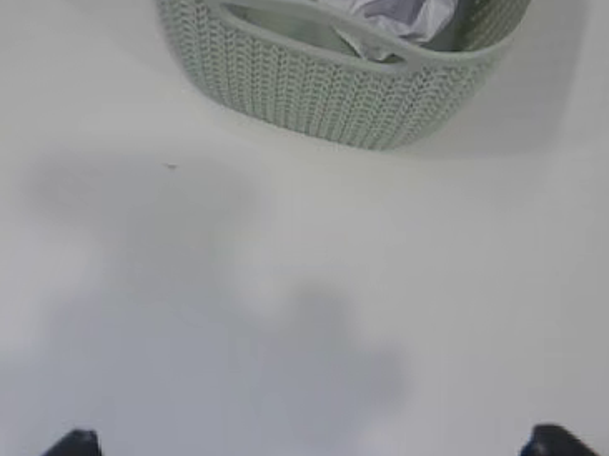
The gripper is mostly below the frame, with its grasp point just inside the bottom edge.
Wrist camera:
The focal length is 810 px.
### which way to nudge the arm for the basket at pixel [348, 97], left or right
right

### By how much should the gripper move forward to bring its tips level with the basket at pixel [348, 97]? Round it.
about 9 inches

